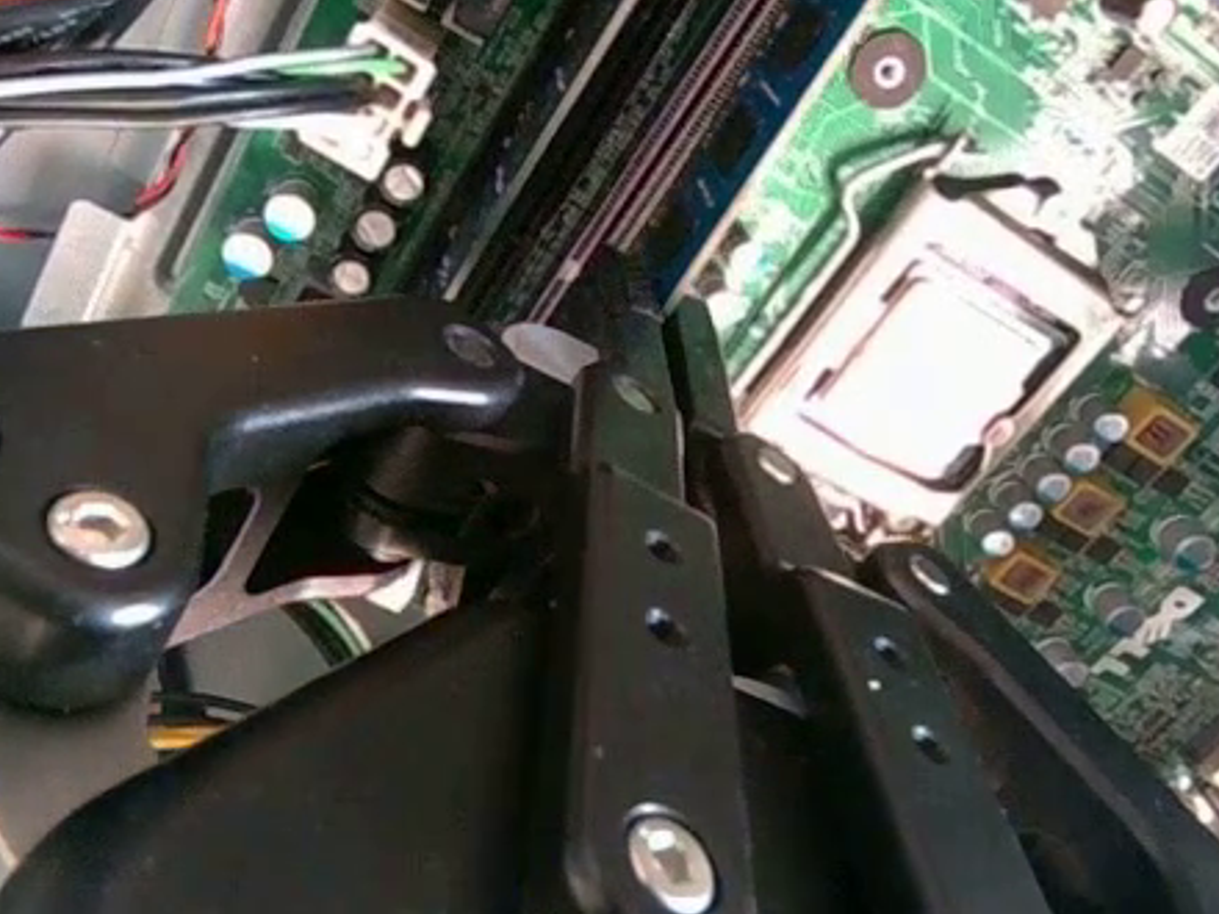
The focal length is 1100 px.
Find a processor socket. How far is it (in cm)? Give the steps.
Location: (929, 361)
Opposite edges: (832, 485), (1034, 239)
Apparent size = √((1034 − 832)² + (485 − 239)²) = 318 px
Real size ≈ 5.4 cm
Distance = focal length × real size ÷ apparent size = 1100 × 5.4 ÷ 318 = 18.7 cm
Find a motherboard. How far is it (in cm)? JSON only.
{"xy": [1034, 159], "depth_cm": 17.7}
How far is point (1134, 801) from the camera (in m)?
0.097
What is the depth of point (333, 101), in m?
0.137
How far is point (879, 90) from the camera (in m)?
0.171
